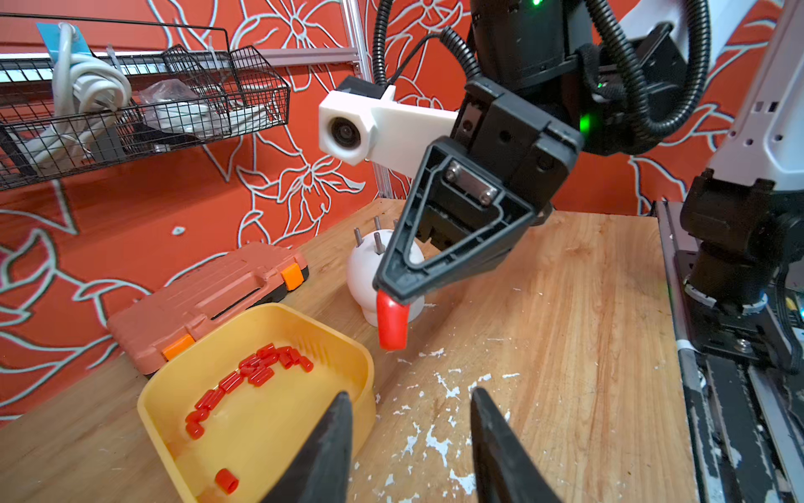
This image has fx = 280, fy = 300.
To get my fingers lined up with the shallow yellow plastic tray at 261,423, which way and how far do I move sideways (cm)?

16.4 centimeters left, roughly.

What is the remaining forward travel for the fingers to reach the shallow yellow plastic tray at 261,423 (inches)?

5.3 inches or so.

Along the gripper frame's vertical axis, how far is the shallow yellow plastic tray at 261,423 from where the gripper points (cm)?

Move the gripper 22.3 centimeters down.

